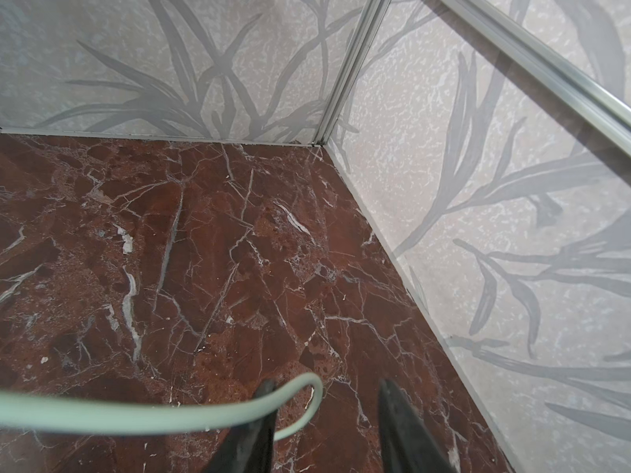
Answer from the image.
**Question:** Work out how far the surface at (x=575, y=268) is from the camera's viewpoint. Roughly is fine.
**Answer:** Somewhere near 14 in.

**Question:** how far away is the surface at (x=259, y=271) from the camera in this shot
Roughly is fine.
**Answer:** Maybe 18 in.

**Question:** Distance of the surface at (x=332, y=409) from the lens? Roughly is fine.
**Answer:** The surface at (x=332, y=409) sits about 15 in away.

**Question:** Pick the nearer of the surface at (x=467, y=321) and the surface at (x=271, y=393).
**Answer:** The closer one is the surface at (x=271, y=393).

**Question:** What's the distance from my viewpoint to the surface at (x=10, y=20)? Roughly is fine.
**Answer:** Estimated at 16 in.

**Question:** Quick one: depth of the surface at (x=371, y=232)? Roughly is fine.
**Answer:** 24 in from the camera.

